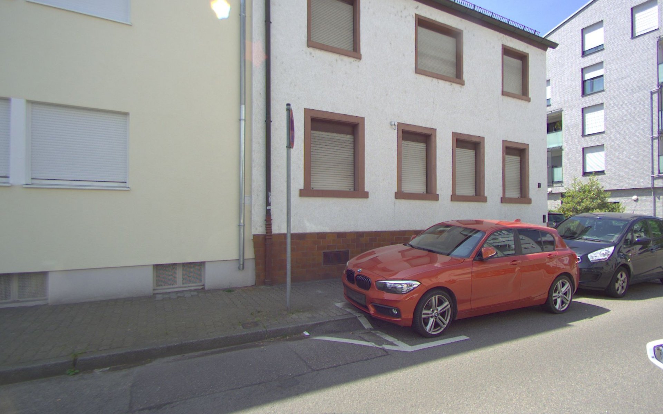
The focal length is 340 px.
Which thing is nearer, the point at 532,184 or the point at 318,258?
the point at 318,258

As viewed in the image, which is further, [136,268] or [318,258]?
[318,258]

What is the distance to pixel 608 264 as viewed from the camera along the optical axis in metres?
6.66

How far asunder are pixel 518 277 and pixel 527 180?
23.2ft

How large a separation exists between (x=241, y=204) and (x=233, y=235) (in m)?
0.61

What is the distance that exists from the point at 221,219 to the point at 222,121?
1.85m

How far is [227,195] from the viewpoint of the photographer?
22.0 ft

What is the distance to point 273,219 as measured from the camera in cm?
701

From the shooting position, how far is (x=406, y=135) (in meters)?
8.83

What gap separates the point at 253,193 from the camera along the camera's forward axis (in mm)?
6787

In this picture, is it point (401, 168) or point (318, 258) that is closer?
point (318, 258)

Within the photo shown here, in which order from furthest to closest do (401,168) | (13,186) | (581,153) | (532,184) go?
(581,153) → (532,184) → (401,168) → (13,186)

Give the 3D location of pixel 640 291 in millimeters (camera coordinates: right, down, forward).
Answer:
(6468, 1669, 7186)

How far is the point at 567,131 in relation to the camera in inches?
1028

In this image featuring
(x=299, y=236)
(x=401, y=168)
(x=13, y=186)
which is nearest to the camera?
(x=13, y=186)

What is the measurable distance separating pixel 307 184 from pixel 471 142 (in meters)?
5.47

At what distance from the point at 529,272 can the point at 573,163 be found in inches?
1013

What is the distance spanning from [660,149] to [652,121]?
7.75 ft

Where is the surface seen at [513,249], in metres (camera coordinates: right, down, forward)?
(2.79, 0.60, 5.28)

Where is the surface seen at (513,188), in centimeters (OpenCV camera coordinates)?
(582, -66, 1101)

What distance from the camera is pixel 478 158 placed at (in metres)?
9.95

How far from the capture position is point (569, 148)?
26221 mm

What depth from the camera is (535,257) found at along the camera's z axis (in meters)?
5.40
